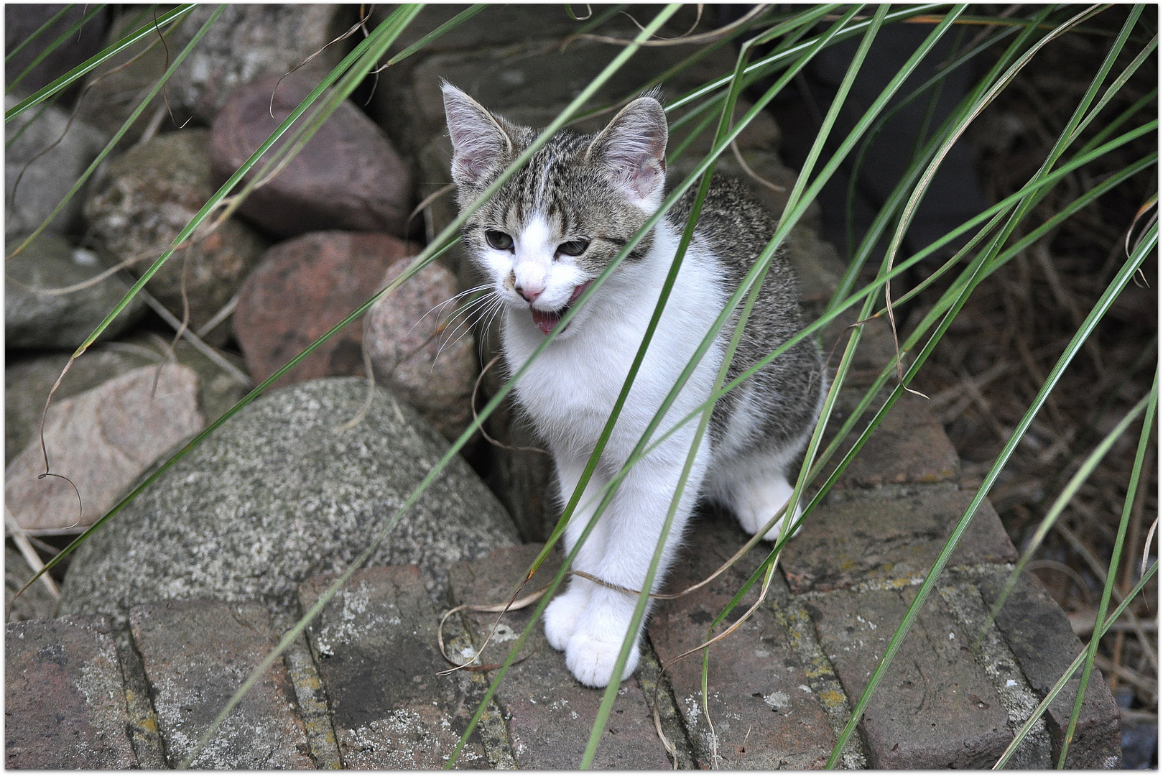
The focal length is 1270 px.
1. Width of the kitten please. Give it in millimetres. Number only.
127
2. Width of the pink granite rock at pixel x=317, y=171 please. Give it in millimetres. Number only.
99
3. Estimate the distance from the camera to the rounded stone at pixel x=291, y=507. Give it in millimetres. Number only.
631
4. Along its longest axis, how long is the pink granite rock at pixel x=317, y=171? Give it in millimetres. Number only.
141
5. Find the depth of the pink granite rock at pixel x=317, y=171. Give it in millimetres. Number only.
835
